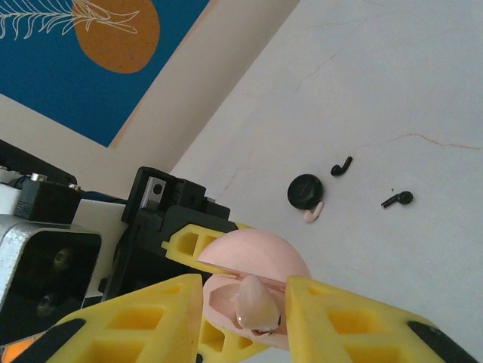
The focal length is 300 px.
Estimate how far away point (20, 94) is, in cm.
55.2
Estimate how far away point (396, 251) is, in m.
0.297
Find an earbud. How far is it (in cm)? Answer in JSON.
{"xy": [256, 302], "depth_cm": 8.6}
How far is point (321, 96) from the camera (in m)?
0.460
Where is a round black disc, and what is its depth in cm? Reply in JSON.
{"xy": [305, 191], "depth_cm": 38.1}
